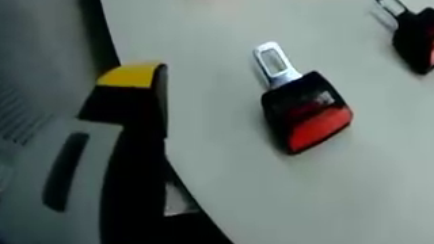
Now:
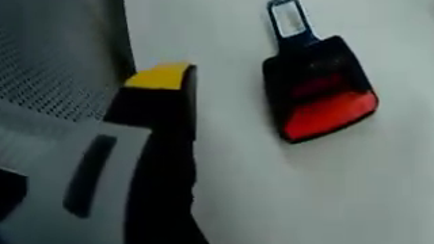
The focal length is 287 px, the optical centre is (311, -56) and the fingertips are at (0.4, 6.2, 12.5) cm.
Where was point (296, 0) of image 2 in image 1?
[276, 47]
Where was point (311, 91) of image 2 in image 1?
[302, 111]
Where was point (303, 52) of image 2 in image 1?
[290, 85]
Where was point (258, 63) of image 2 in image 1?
[256, 99]
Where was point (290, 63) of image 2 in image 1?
[283, 93]
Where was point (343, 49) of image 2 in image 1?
[321, 79]
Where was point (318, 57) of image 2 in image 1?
[303, 87]
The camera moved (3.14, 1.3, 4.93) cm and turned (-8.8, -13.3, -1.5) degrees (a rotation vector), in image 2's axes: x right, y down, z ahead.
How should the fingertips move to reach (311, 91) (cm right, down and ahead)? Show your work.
Same point in image 1: (302, 111)
Lens distortion: noticeable, but triangulation still works here
Corrected for the turn = (302, 111) rotated by (8.8, 13.3, 1.5) degrees = (364, 59)
Parallax in x = 364 - 311 = 53 px
Pixels from centre = 364 - 311 = 53 px
Depth = (focal length × move right - pixels from centre × move ahead) / parallax = (287 × 3.14 - 53 × 4.93) / 53 = (901.18 - 261.29) / 53 = 639.89 / 53 = 12.1 cm
Right of the camera ≈ 0.0 cm
Down from the camera ≈ 6.9 cm
Offset = (right, down, depth) - fingertips = (0.0, 6.9, 12.1) - (0.4, 6.2, 12.5) = (-0.4, 0.7, -0.4) cm
Between the fingers? yes
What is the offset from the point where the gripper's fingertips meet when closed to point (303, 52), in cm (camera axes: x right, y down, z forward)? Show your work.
Same point in image 1: (290, 85)
Lens distortion: noticeable, but triangulation still works here
Corrected for the turn = (290, 85) rotated by (8.8, 13.3, 1.5) degrees = (353, 35)
Parallax in x = 353 - 303 = 50 px
Pixels from centre = 353 - 311 = 42 px
Depth = (focal length × move right - pixels from centre × move ahead) / parallax = (287 × 3.14 - 42 × 4.93) / 50 = (901.18 - 207.06) / 50 = 694.12 / 50 = 13.9 cm
Right of the camera ≈ -0.4 cm
Down from the camera ≈ 5.5 cm
Offset = (right, down, depth) - fingertips = (-0.4, 5.5, 13.9) - (0.4, 6.2, 12.5) = (-0.8, -0.7, 1.4) cm
Between the fingers? maybe
